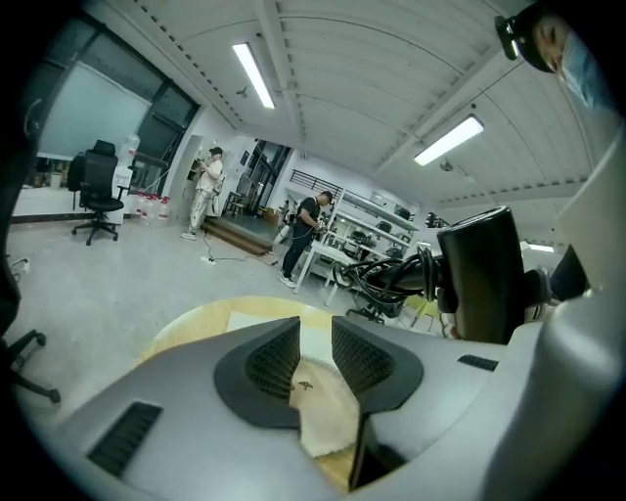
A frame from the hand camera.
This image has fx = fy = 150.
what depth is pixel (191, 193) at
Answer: about 100.2in
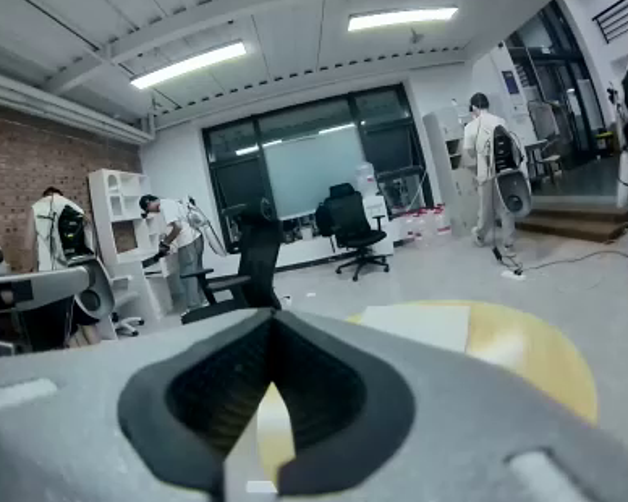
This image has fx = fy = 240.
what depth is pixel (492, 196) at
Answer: about 107.1in
